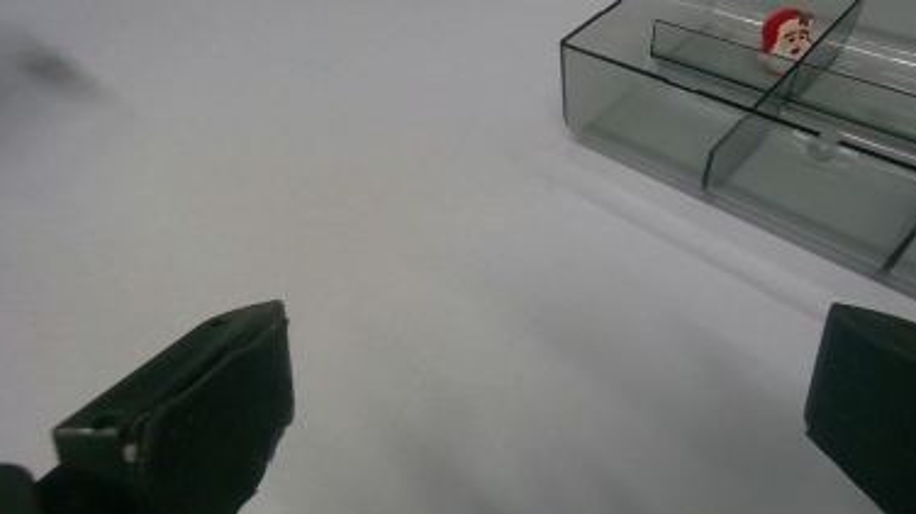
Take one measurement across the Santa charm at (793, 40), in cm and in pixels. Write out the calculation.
Real size ≈ 1.9 cm
Opposite edges: (762, 38), (813, 42)
Size in the image = √((813 - 762)² + (42 - 38)²) = 51 px
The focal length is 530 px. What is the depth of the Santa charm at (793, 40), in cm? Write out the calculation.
Depth = focal length × real size / size in the image = 530 × 1.9 / 51 = 19.7 cm
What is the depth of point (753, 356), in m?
0.15
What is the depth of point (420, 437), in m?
0.15
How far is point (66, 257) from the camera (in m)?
0.21
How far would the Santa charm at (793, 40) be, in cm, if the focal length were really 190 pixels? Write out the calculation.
Depth = focal length × real size / size in the image = 190 × 1.9 / 51 = 7.1 cm
